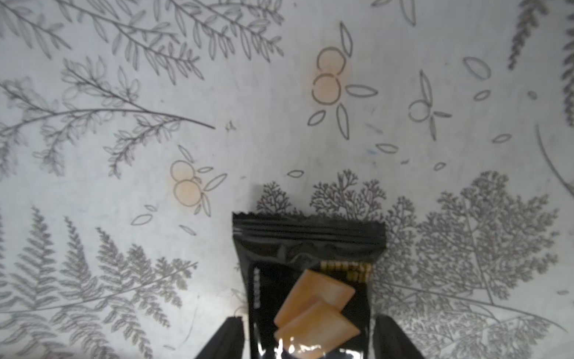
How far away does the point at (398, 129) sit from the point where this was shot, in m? approx. 0.080 metres
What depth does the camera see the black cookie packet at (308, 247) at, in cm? approx. 8.2 centimetres
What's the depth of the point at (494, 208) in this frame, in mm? approx. 80 millimetres
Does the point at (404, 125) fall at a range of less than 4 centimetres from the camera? no
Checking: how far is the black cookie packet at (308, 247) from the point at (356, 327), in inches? approx. 1.2 inches
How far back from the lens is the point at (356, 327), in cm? approx. 8.0 centimetres
